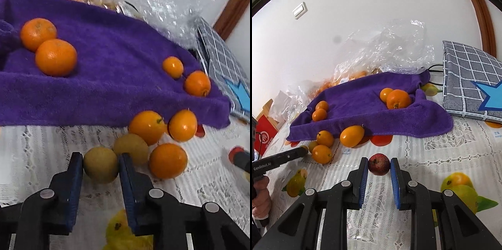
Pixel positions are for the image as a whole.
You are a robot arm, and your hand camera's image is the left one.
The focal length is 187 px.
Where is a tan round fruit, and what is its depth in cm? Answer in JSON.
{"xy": [101, 165], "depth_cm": 10.9}
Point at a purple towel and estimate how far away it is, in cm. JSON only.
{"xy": [91, 82], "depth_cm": 14.1}
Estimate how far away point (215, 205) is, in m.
0.06
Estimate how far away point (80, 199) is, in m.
0.12
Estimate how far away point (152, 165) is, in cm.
14.2
